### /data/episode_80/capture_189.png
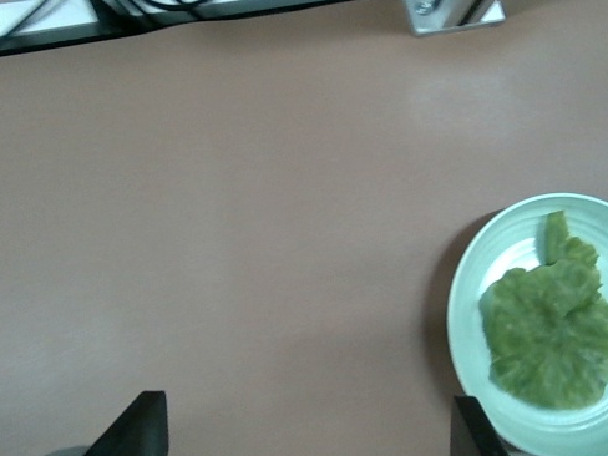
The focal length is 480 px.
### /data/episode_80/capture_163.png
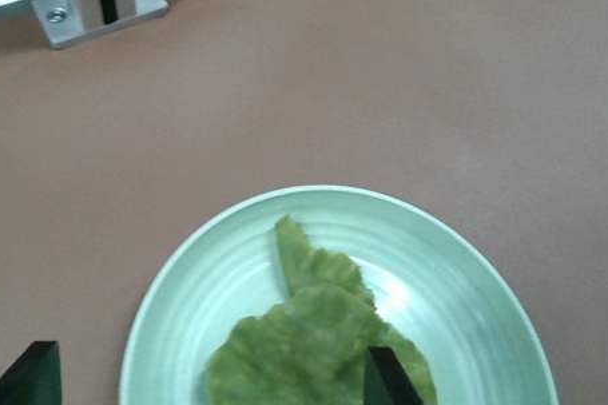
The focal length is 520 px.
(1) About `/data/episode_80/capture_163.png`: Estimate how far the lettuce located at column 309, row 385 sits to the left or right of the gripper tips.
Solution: 4 cm to the right
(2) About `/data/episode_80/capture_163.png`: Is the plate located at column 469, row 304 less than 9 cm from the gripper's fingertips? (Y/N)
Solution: N
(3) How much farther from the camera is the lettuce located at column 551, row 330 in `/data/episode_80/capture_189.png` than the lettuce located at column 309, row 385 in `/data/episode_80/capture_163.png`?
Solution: 13 cm
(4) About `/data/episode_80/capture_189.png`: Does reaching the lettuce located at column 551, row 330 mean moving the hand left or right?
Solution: Right
